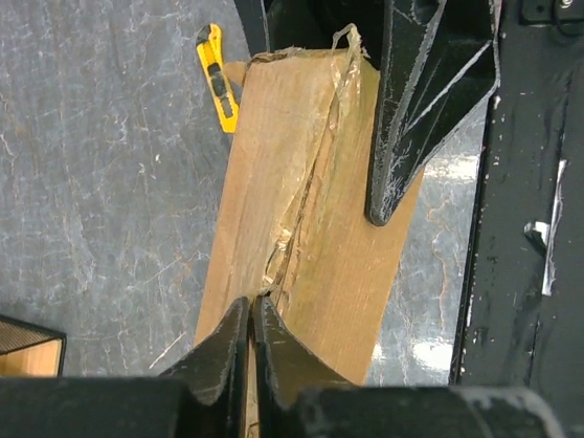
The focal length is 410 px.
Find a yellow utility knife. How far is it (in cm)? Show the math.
Location: (209, 37)
Edge pixels: (206, 26), (229, 132)
Size in pixels = √((229 - 206)² + (132 - 26)²) = 108 px
Physical size ≈ 12.8 cm
Distance from the camera = focal length · physical size / size in pixels = 410 · 12.8 / 108 = 48.6 cm
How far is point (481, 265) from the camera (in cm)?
40.0
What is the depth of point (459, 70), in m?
0.156
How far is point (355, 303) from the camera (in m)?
0.184
